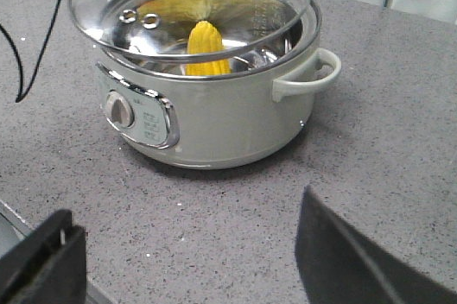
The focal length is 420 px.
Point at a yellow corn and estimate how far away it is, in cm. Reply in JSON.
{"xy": [206, 40], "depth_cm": 50.4}
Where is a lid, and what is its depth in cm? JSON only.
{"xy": [141, 11], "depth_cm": 51.8}
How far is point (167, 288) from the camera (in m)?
0.368
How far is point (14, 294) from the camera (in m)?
0.075
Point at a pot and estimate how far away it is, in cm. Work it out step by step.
Position in the image: (219, 121)
Opposite edges: (99, 85), (320, 16)
Size in the image = √((320 - 99)² + (85 - 16)²) = 232 px
Physical size ≈ 23.5 cm
Depth = focal length · physical size / size in the image = 420 · 23.5 / 232 = 42.5 cm
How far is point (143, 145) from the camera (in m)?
0.436
